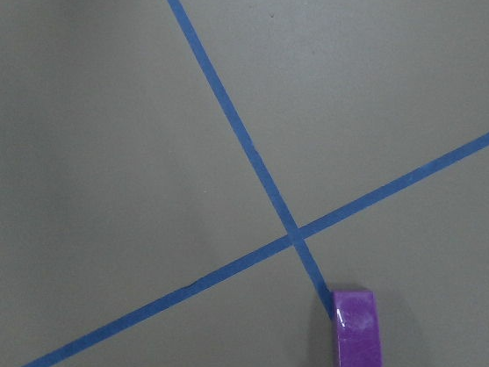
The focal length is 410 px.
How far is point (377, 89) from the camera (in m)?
0.354
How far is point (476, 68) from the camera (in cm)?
35.5
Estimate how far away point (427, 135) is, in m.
0.347
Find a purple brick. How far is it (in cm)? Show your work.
Position in the image: (357, 349)
Edges: (334, 337), (378, 336)
Size in pixels = √((378 − 334)² + (337 − 336)²) = 44 px
True size ≈ 3.1 cm
Distance from the camera = focal length × true size ÷ size in pixels = 410 × 3.1 ÷ 44 = 28.9 cm
